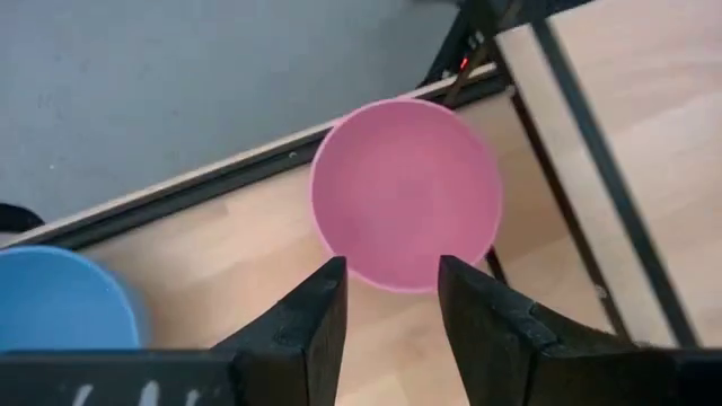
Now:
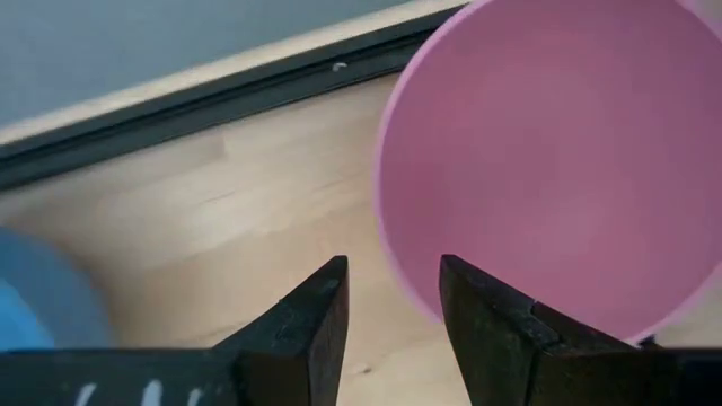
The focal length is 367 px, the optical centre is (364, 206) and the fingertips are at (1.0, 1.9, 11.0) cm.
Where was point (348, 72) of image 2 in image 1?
[296, 158]
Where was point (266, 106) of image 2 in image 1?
[249, 181]
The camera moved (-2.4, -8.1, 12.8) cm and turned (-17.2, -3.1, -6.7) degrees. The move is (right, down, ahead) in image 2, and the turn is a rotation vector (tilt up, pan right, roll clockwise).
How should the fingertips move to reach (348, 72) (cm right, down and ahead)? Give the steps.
In image 1: (296, 158)
Lens distortion: small
Without the rotation = (296, 158) rotated by (17.2, 3.1, 6.7) degrees = (324, 31)
Disparity in y = 31 - 72 = -41 px
Pixels from centre = 31 - 206 = -175 px
Depth = (focal length × move down - pixels from centre × move ahead) / disparity = (367 × (-8.1) - (-175) × 12.8) / (-41) = (-2972.7 - (-2240)) / (-41) = -732.7 / (-41) = 17.9 cm
Right of the camera = (x - centre x) × depth / focal length = (348 - 364) × 17.9 / 367 = -0.8 cm
Down from the camera = (y - centre y) × depth / focal length = (72 - 206) × 17.9 / 367 = -6.5 cm
From the fingertips = (right, down, depth) - fingertips = (-0.8, -6.5, 17.9) - (1.0, 1.9, 11.0) = (-1.8, -8.4, 6.9) cm
If I closed now, would that point be between the fingertips? no
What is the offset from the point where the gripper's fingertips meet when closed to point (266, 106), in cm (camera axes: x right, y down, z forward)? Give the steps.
In image 1: (249, 181)
Lens distortion: small
Without the rotation = (249, 181) rotated by (17.2, 3.1, 6.7) degrees = (274, 53)
Disparity in y = 53 - 106 = -53 px
Pixels from centre = 53 - 206 = -153 px
Depth = (focal length × move down - pixels from centre × move ahead) / disparity = (367 × (-8.1) - (-153) × 12.8) / (-53) = (-2972.7 - (-1958.4)) / (-53) = -1014.3 / (-53) = 19.1 cm
Right of the camera = (x - centre x) × depth / focal length = (266 - 364) × 19.1 / 367 = -5.1 cm
Down from the camera = (y - centre y) × depth / focal length = (106 - 206) × 19.1 / 367 = -5.2 cm
From the fingertips = (right, down, depth) - fingertips = (-5.1, -5.2, 19.1) - (1.0, 1.9, 11.0) = (-6.1, -7.1, 8.1) cm
If I closed now, would that point be between the fingertips? no
